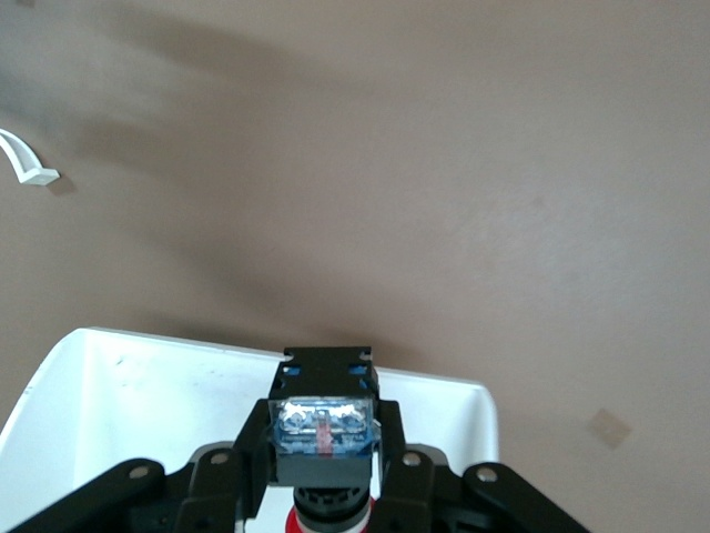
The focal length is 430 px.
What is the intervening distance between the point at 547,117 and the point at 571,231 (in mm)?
98

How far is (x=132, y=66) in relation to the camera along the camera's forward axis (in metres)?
0.418

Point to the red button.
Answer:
(293,523)

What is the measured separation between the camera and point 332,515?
149 mm

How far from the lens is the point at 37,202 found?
0.439m

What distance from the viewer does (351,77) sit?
38.5 centimetres

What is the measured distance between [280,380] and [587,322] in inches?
12.17

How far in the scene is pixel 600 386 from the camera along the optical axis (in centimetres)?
35.9

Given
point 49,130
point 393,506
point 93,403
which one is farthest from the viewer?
point 49,130

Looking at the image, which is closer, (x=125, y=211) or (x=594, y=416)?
(x=594, y=416)

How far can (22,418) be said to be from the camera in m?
0.233

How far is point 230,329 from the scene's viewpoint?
1.341 feet

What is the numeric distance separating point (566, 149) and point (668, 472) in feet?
0.922

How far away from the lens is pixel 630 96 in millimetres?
349

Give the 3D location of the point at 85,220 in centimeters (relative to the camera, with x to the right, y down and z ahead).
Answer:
(-27.4, -4.8, 43.0)

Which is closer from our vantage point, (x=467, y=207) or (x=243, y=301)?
(x=467, y=207)

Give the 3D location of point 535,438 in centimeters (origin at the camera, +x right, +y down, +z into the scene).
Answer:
(15.3, 14.7, 36.8)

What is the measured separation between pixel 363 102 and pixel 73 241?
321mm
